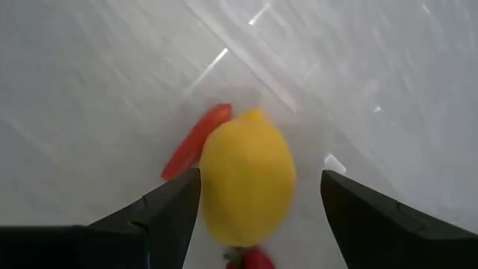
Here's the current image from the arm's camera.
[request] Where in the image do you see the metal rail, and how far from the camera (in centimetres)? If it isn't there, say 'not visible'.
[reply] not visible
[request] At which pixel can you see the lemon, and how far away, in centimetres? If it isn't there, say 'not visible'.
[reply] <246, 175>, 10.5 cm
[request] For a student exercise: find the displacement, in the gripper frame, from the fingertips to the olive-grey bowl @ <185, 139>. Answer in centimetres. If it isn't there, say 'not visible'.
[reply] not visible
